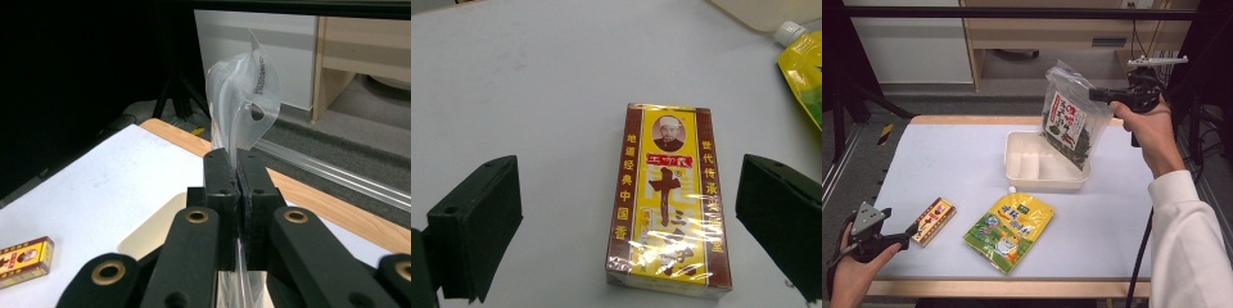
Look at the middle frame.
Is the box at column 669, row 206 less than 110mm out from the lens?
no

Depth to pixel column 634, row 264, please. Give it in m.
approximately 0.135m

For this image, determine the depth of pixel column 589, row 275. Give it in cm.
approximately 15.4cm

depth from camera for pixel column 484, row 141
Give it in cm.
approximately 21.4cm

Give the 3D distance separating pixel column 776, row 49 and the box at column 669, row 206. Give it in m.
approximately 0.232m

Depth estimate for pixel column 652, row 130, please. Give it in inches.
approximately 7.4in

